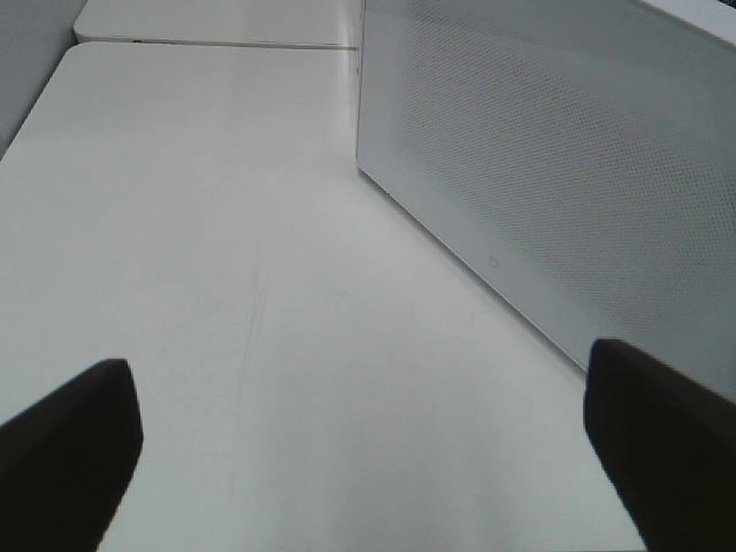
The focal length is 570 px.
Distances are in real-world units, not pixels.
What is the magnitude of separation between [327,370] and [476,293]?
13.7 centimetres

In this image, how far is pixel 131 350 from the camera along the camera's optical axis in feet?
1.33

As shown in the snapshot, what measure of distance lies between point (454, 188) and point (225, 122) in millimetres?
279

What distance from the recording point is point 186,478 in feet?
1.14

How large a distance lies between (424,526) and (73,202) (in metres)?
0.39

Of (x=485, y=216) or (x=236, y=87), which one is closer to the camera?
(x=485, y=216)

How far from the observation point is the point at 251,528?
332 mm

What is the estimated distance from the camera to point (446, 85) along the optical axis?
1.281ft

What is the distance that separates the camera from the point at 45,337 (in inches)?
16.15

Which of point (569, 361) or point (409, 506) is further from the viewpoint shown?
point (569, 361)

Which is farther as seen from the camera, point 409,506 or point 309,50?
point 309,50

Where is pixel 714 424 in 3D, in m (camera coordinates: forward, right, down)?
(0.084, 0.051, 0.026)

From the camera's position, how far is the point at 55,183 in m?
0.52

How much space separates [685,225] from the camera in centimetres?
29.1

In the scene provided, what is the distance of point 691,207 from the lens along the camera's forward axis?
28.5 centimetres

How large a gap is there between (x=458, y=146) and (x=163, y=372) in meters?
0.26

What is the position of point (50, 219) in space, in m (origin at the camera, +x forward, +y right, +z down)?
(0.488, -0.269, -0.027)
